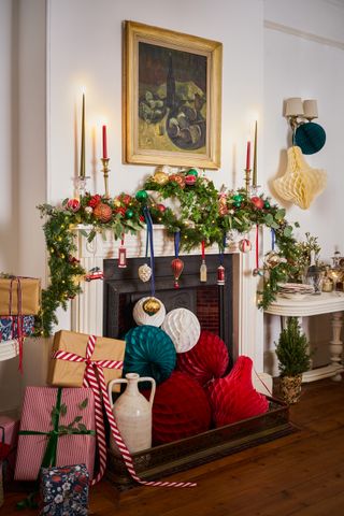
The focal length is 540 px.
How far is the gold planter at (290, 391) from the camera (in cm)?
379.1
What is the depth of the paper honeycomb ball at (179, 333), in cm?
329.9
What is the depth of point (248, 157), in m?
3.633
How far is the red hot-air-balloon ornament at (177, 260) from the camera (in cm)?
329.2
